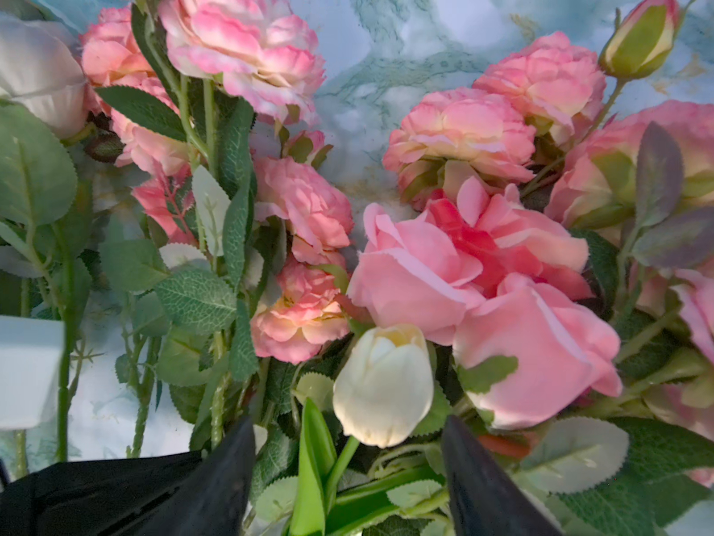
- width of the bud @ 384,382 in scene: 4 cm
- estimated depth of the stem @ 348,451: 13 cm
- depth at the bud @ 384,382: 10 cm
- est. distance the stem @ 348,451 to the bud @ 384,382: 5 cm
